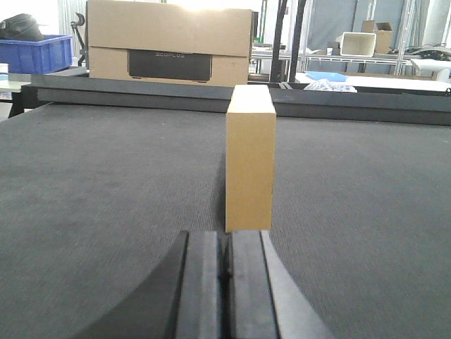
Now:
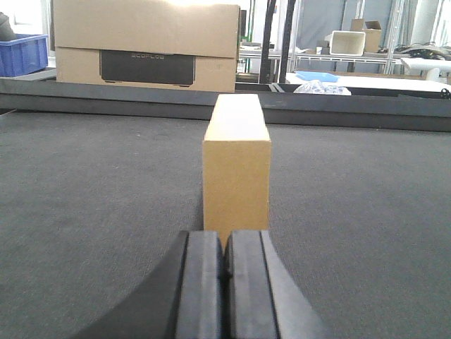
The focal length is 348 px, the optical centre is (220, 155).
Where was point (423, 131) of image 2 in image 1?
[420, 124]
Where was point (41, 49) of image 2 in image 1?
[66, 49]
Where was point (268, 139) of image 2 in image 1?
[274, 112]
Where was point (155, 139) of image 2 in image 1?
[177, 127]
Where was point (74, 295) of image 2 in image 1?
[129, 229]
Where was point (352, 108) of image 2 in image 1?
[355, 103]
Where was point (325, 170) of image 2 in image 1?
[326, 153]
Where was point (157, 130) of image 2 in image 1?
[178, 120]
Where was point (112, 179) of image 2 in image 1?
[145, 156]
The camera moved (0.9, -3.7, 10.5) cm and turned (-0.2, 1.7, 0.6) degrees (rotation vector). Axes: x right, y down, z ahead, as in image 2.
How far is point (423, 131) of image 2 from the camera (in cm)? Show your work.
Same point in image 1: (420, 124)
Lens distortion: small
Corrected for the turn = (420, 124) rotated by (0.2, -1.7, -0.6) degrees = (406, 121)
Parallax in x = 406 - 423 = -17 px
Pixels from centre = 406 - 220 = 186 px
Depth = (focal length * move right - pixels from centre * move ahead) / parallax = (348 * 0.9 - 186 * 10.5) / (-17) = (313.2 - 1953) / (-17) = -1639.8 / (-17) = 96.5 cm
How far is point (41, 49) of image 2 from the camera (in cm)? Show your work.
Same point in image 1: (66, 49)
Lens distortion: small
Corrected for the turn = (66, 49) rotated by (0.2, -1.7, -0.6) degrees = (52, 48)
Parallax in x = 52 - 41 = 11 px
Pixels from centre = 52 - 220 = -168 px
Depth = (focal length * move right - pixels from centre * move ahead) / parallax = (348 * 0.9 - (-168) * 10.5) / 11 = (313.2 - (-1764)) / 11 = 2077.2 / 11 = 188.8 cm
